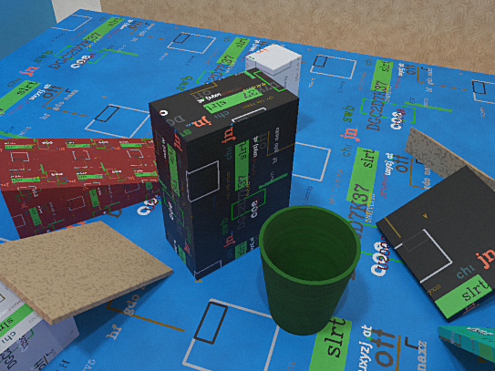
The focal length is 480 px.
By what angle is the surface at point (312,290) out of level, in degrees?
82°.

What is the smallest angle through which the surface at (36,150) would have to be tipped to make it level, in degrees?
18°.

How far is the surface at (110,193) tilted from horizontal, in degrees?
90°.

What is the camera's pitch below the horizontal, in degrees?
43°.

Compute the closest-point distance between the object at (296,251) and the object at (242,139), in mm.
34 millimeters.

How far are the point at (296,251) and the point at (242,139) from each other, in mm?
113 millimeters.

